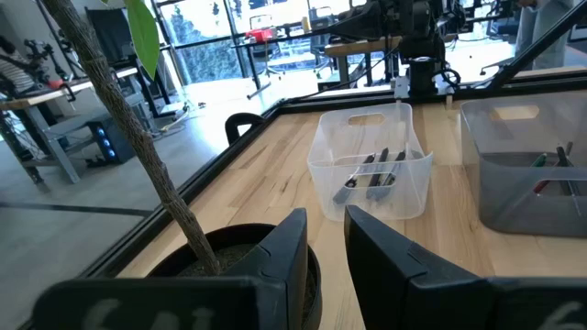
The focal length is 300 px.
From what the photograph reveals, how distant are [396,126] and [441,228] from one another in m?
0.221

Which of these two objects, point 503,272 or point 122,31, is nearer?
point 503,272

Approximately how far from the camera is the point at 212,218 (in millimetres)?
433

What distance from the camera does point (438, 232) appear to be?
329 mm

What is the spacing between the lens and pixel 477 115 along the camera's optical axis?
0.436 meters

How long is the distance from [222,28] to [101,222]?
3.129 meters

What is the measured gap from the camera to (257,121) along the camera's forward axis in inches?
28.32

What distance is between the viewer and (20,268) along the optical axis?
1.792 metres

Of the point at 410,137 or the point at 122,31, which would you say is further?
the point at 122,31

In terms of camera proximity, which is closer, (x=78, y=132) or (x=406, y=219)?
(x=406, y=219)

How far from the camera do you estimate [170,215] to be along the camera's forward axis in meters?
0.447

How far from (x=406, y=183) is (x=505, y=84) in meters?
0.511

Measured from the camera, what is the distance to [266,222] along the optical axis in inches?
15.85

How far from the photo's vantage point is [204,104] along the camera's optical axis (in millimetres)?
3945

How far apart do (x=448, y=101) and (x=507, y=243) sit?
0.426 metres

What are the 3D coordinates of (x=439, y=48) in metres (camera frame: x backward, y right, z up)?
(-0.613, 0.298, 0.249)

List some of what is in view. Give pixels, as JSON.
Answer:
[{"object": "clear bin", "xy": [368, 128]}]

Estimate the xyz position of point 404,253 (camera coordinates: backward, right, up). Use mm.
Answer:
(-69, 25, -20)
